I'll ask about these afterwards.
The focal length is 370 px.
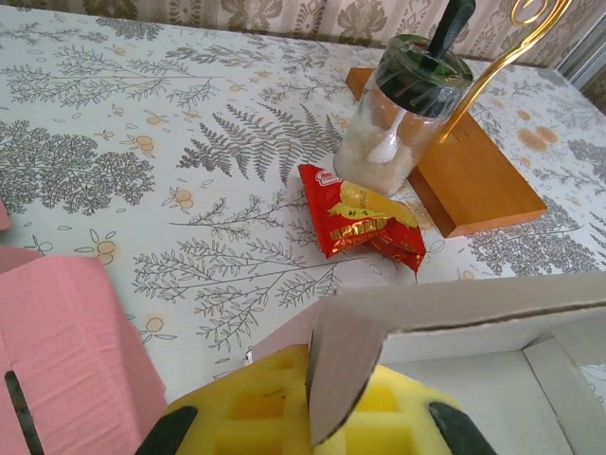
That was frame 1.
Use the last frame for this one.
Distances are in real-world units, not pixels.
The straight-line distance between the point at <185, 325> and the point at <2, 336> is 81 mm.
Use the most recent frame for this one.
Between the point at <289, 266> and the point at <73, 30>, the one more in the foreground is the point at <289, 266>.
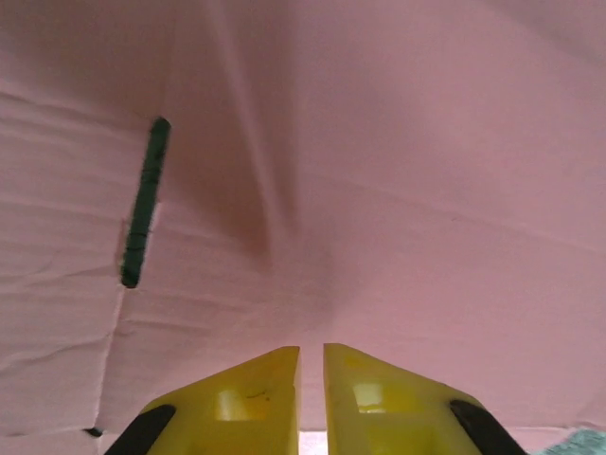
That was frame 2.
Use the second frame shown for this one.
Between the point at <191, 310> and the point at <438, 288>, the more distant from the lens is the point at <438, 288>.
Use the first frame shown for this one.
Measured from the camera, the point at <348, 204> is 254 mm away.
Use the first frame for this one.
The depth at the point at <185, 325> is 209 mm.
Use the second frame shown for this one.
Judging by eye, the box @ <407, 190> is 121 mm from the camera.
